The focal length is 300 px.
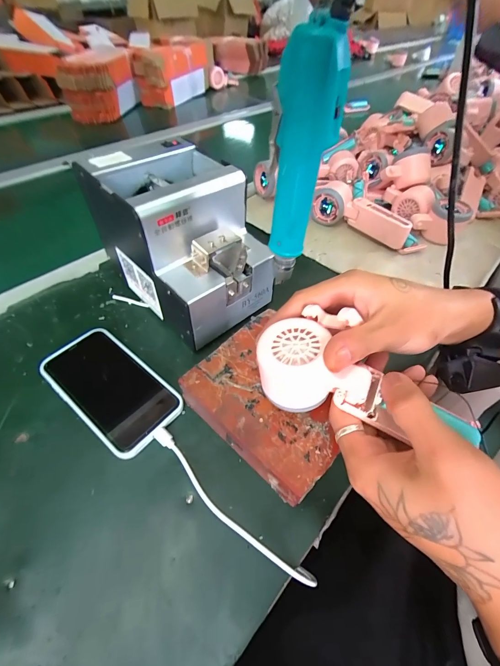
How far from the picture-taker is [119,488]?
0.822 ft

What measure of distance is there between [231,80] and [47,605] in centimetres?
137.3

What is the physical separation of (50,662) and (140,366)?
21.5cm

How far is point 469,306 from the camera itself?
23.8cm

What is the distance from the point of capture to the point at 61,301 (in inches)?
14.49

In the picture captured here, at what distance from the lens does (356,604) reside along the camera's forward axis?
289 mm

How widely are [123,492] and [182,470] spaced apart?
4.9 cm

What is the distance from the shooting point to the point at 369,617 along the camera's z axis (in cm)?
28.6

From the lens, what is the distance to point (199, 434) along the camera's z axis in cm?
28.2

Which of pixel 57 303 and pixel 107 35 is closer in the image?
pixel 57 303

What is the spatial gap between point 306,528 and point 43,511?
0.689 ft

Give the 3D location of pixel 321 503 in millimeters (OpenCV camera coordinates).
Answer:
(60, 143, 247)

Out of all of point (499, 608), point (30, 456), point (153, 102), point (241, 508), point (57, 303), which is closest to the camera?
point (499, 608)

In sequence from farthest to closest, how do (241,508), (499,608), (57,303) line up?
(57,303), (241,508), (499,608)

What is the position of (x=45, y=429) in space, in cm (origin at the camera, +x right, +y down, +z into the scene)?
(-18.8, 8.9, 28.0)

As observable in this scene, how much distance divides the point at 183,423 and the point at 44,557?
135mm

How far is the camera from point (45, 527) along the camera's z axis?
23.4 centimetres

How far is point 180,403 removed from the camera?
11.41 inches

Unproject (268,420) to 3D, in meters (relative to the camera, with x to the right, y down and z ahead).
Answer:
(0.016, 0.074, 0.250)

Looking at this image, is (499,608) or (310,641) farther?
(310,641)

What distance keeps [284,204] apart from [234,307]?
121mm

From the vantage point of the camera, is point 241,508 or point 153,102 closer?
point 241,508

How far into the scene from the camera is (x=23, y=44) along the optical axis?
80.1cm
